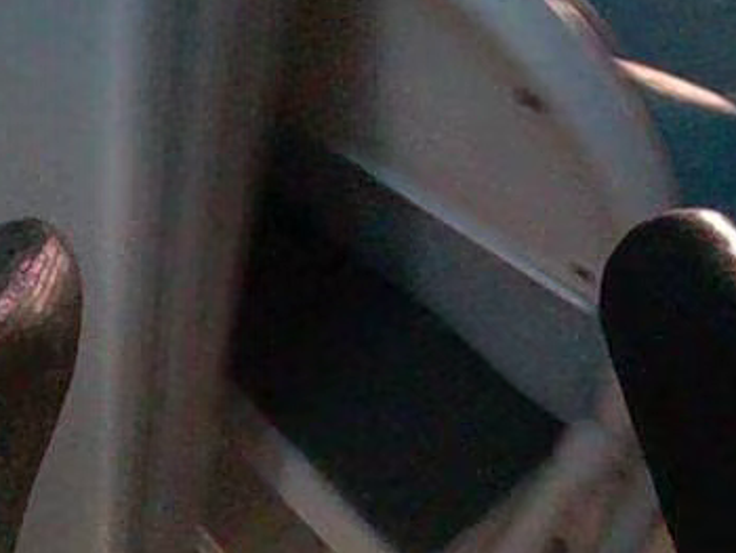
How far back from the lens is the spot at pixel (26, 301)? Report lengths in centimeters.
8.1 centimeters
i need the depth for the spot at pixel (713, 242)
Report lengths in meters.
0.094 meters
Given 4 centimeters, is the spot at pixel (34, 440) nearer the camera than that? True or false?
false
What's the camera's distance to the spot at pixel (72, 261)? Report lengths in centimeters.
9.8 centimeters
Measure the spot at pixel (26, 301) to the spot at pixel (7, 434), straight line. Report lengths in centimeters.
1.3 centimeters
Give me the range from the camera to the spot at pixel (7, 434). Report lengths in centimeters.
7.6 centimeters
